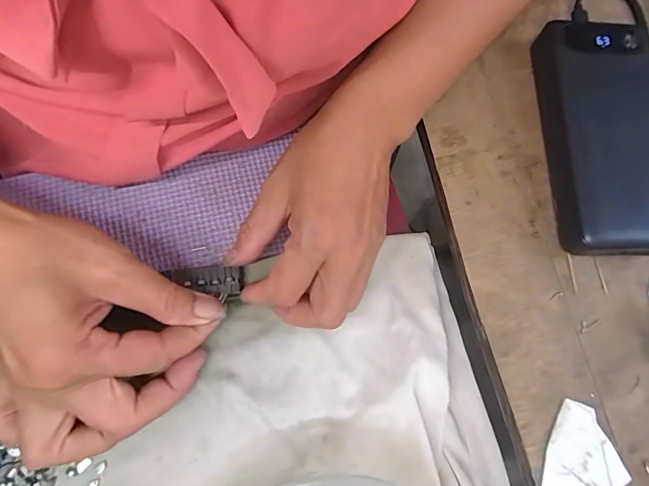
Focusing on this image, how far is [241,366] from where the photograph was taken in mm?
248

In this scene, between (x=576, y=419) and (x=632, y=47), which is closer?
(x=576, y=419)

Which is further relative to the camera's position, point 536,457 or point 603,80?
point 603,80

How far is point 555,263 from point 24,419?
0.287m

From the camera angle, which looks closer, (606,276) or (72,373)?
(72,373)

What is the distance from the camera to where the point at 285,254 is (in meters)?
0.213

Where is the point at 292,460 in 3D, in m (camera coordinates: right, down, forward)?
(-0.016, 0.120, 0.235)

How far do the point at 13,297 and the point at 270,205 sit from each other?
115mm

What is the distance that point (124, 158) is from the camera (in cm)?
25.0

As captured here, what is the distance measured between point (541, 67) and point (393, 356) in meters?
0.215

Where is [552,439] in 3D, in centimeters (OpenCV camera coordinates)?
(12.3, 10.6, 21.1)

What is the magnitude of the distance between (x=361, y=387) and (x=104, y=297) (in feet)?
0.453

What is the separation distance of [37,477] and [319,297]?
167 mm

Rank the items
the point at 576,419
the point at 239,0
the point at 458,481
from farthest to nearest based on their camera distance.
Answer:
the point at 458,481 → the point at 576,419 → the point at 239,0

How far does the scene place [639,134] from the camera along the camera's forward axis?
228 millimetres

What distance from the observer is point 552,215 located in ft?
0.801

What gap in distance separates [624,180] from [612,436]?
0.144 m

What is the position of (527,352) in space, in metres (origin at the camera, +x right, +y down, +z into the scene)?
(0.117, 0.063, 0.225)

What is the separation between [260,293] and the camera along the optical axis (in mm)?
228

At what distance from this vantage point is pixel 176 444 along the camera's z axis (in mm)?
239

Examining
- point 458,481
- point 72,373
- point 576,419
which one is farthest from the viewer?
point 458,481

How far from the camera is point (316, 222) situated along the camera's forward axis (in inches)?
7.92

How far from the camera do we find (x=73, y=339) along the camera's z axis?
18.9cm
